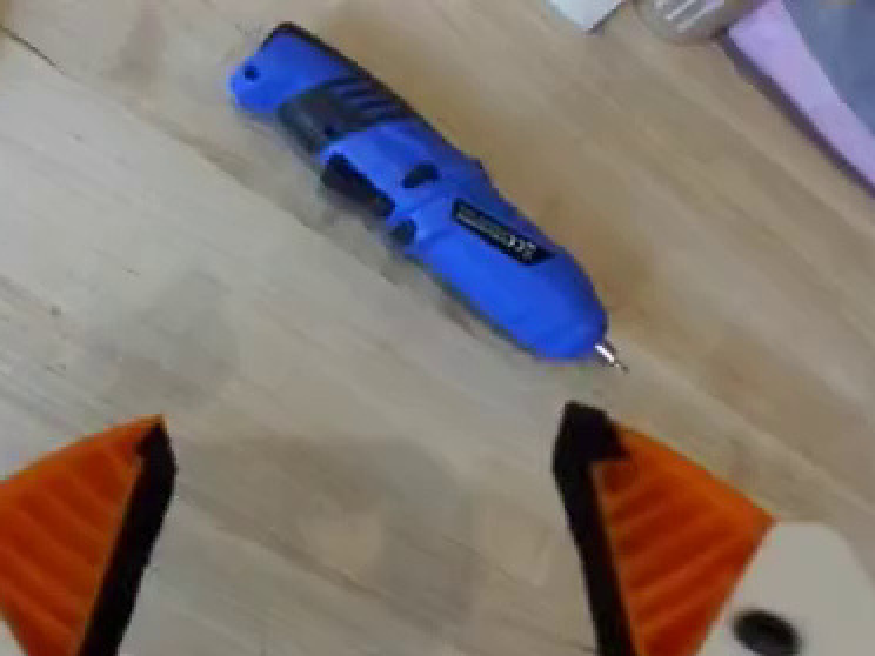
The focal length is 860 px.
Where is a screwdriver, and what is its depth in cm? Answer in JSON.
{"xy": [426, 191], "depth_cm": 38.6}
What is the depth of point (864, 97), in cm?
46.6
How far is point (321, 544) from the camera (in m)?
0.399
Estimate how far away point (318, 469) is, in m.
0.401
